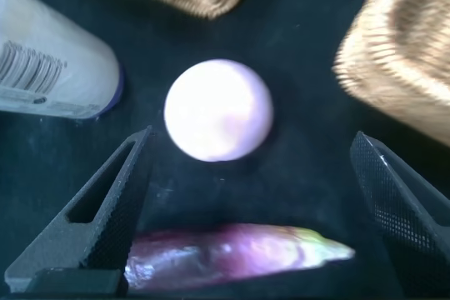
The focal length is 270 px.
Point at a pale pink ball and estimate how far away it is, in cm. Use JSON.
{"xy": [219, 111], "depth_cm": 16.0}
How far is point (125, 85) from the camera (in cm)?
21.3
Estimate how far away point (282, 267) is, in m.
0.175
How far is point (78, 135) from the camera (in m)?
0.223
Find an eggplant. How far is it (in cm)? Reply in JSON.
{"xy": [178, 259], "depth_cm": 18.0}
